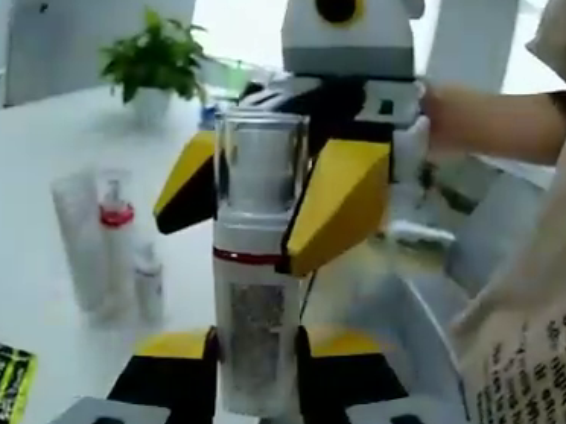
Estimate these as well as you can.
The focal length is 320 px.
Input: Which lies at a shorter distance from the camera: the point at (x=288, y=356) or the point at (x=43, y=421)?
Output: point at (x=288, y=356)
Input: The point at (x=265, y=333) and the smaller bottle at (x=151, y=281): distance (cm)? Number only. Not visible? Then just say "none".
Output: 24.6
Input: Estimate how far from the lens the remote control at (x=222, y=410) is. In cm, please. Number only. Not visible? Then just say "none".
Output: none
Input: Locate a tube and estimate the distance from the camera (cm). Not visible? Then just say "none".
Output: (x=81, y=243), 25.4 centimetres
